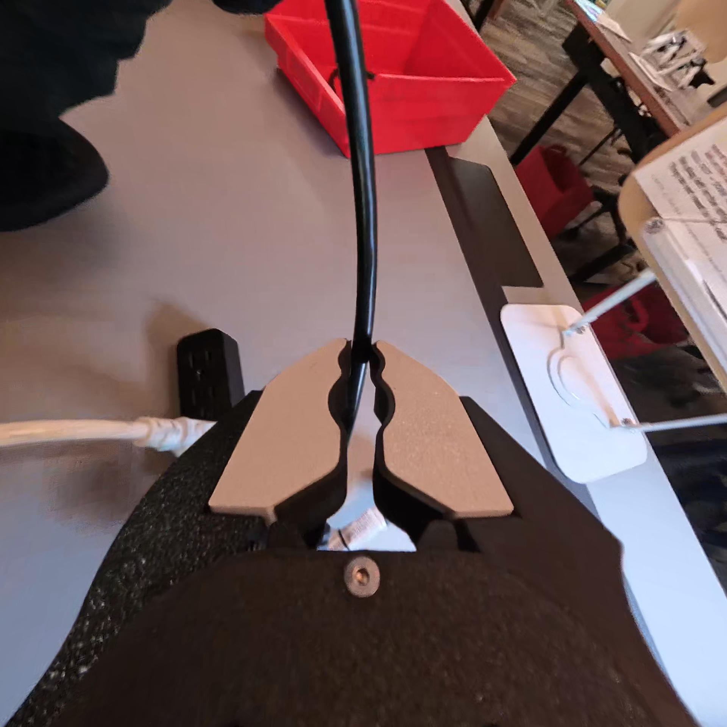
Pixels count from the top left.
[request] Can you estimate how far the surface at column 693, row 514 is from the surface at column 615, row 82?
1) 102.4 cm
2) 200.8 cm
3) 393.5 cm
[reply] 2
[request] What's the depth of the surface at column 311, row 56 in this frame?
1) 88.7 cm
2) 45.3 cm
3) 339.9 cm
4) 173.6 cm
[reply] 2
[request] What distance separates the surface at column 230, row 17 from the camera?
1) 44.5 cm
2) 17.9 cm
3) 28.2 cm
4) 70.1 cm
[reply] 1
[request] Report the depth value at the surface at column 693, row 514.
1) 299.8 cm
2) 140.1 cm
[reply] 2
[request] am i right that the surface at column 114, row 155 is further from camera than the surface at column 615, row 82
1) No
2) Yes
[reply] 1
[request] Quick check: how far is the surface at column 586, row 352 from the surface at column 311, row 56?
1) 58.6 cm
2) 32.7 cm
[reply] 1
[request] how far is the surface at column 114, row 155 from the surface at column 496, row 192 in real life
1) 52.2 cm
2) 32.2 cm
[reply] 1
